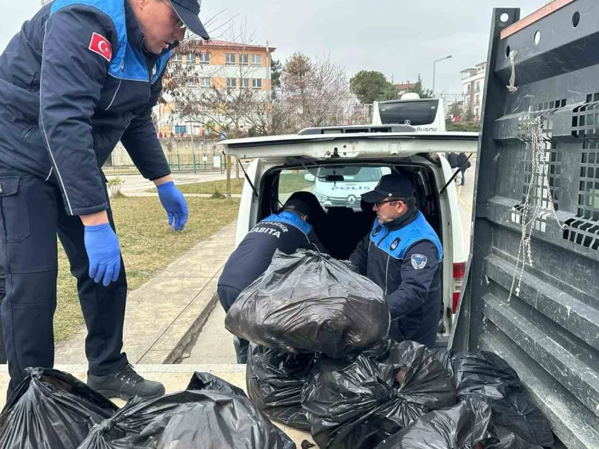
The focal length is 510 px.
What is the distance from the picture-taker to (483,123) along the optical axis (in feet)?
6.79

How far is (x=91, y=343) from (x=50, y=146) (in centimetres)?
111

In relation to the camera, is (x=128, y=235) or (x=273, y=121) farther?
(x=273, y=121)

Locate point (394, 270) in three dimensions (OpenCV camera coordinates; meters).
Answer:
(0.60, 0.29, 3.19)

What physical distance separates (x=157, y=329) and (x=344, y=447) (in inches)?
134

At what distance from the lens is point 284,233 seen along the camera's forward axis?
3366mm

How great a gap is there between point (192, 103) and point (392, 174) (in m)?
12.4

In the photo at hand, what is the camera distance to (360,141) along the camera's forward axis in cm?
257

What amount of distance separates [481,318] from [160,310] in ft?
12.9

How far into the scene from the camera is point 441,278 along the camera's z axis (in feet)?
11.6

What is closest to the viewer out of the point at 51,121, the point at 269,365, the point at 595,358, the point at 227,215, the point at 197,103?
the point at 595,358

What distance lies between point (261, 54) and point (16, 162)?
25392 mm

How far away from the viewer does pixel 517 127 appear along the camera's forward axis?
1.87 m

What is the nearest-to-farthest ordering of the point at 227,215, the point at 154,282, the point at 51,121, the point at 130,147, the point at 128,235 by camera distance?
the point at 51,121 < the point at 130,147 < the point at 154,282 < the point at 128,235 < the point at 227,215

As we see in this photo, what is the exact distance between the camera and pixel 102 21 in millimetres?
2003

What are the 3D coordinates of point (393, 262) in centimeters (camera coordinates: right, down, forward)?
(59, 24, 319)

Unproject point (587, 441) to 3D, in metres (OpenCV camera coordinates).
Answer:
(0.85, 0.64, 1.50)

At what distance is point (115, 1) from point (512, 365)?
2.16m

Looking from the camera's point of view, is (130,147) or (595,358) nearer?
(595,358)

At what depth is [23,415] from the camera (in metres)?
1.60

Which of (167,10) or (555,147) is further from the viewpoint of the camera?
(167,10)

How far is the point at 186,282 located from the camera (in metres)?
6.48

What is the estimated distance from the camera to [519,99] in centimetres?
192
